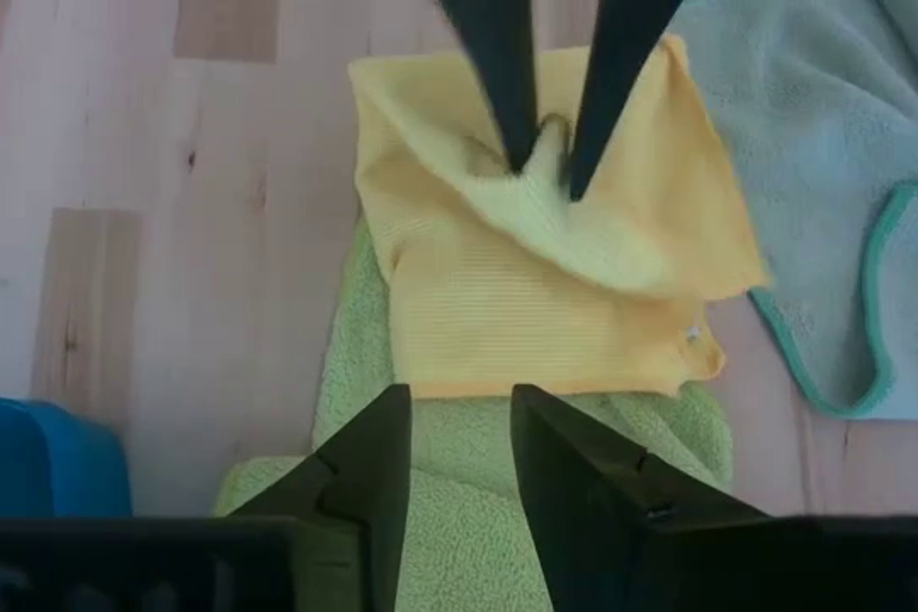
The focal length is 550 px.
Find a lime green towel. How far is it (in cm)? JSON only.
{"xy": [471, 570], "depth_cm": 20.6}
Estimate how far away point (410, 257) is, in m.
0.227
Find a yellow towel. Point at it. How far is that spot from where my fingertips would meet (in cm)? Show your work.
Where the fingertips would meet: at (463, 403), depth ~ 10.9 cm
Yellow towel: at (551, 288), depth ~ 22.2 cm
Ahead = object depth - fingertip depth = 22.2 - 10.9 = 11.3 cm
Right of the fingertips ~ 4.7 cm
Down from the fingertips ~ -2.7 cm
Distance = sqrt(ahead**2 + right**2 + down**2) = sqrt(11.3**2 + 4.7**2 + (-2.7)**2) = 12.5 cm
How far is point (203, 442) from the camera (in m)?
0.225
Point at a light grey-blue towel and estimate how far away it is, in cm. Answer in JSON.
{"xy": [820, 70], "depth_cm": 27.1}
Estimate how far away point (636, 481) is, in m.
0.066
